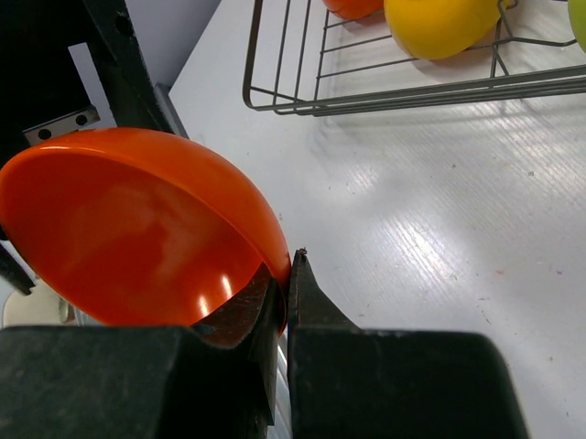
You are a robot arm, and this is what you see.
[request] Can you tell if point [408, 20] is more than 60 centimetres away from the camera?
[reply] no
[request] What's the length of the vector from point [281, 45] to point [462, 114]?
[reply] distance from point [281, 45] to point [462, 114] is roughly 27.1 centimetres
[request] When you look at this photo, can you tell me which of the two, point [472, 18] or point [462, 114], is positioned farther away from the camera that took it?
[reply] Depth comparison of point [472, 18] and point [462, 114]: the farther is point [462, 114].
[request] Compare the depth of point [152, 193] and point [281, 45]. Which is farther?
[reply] Between point [152, 193] and point [281, 45], the object deeper in the scene is point [281, 45].
